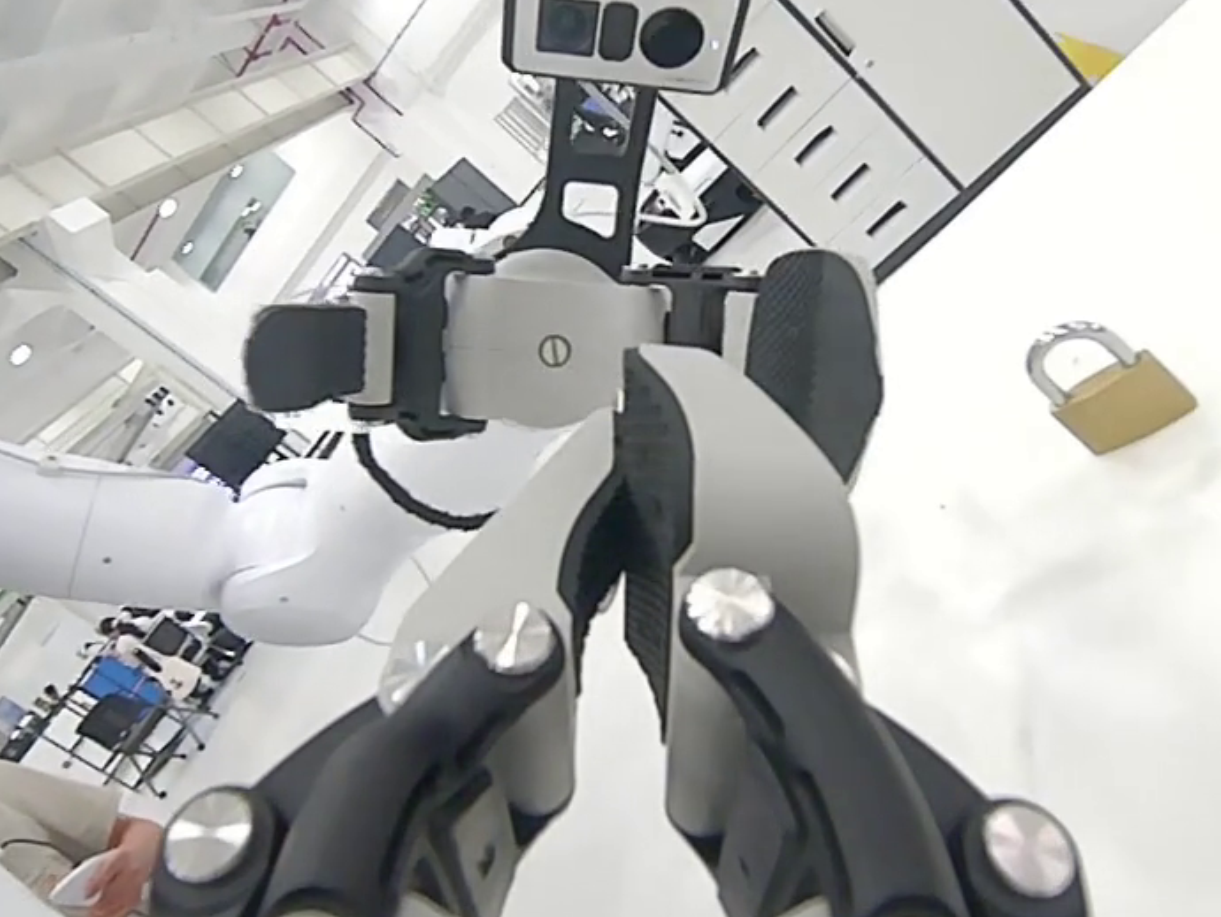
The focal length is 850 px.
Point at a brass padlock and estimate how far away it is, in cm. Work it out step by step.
Location: (1135, 397)
Endpoints: (1064, 426), (1139, 351)
Size in pixels = √((1139 - 1064)² + (426 - 351)²) = 106 px
Real size ≈ 4.0 cm
Distance = focal length × real size / size in pixels = 850 × 4.0 / 106 = 32.1 cm
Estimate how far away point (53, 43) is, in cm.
442.9
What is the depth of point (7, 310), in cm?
485.6
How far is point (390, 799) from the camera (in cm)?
6.9
